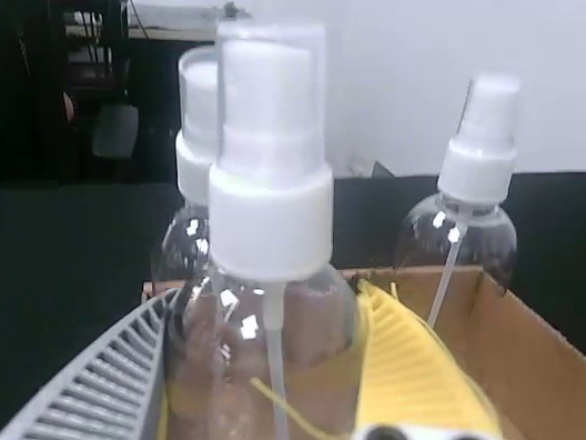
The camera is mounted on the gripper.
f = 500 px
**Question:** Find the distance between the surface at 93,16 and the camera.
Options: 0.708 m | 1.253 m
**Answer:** 1.253 m

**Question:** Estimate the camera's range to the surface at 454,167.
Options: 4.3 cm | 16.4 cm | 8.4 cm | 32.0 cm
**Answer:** 16.4 cm

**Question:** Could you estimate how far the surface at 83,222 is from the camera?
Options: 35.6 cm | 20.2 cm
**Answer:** 35.6 cm

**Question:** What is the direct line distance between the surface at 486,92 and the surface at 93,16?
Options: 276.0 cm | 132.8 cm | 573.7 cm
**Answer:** 132.8 cm

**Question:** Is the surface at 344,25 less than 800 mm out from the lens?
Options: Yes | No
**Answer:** No

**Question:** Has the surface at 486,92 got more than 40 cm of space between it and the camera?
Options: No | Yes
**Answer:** No

